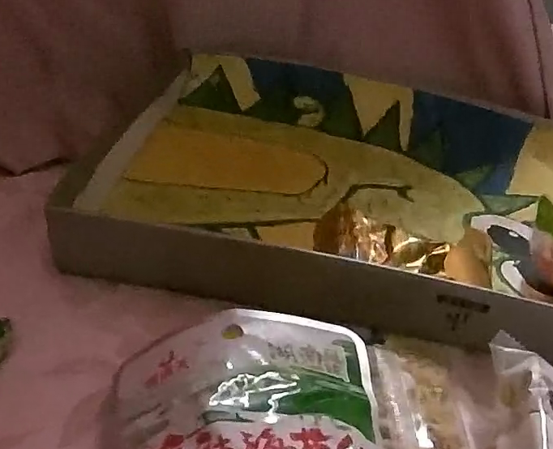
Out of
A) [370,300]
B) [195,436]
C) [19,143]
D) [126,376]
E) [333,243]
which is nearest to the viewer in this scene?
[195,436]

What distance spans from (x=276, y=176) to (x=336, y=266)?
0.133m

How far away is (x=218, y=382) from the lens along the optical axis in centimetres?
17.9

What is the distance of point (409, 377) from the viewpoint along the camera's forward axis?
209 millimetres

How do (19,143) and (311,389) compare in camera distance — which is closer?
(311,389)

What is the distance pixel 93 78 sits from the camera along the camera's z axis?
17.24 inches

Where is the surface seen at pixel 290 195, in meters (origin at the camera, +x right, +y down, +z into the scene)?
(0.008, -0.017, 0.353)

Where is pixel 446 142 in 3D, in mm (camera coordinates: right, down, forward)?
(128, -66, 444)

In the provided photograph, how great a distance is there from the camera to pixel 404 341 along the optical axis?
0.262m

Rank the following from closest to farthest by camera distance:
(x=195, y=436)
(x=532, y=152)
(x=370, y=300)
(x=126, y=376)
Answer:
(x=195, y=436), (x=126, y=376), (x=370, y=300), (x=532, y=152)

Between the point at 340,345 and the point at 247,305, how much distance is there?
67 millimetres

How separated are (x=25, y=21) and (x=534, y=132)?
1.291 feet

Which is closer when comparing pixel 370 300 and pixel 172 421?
pixel 172 421

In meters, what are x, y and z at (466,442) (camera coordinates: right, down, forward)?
(0.070, 0.075, 0.199)

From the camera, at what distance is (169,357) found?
196 mm

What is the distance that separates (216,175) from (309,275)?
13.1 centimetres

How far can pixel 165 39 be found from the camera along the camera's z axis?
1.478 ft

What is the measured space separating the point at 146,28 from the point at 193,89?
6.1 cm

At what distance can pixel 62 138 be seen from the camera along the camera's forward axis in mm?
377

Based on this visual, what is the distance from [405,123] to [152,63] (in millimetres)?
198

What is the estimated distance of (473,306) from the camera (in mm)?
247

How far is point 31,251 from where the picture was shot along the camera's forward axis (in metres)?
0.276

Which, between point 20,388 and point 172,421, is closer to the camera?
point 172,421
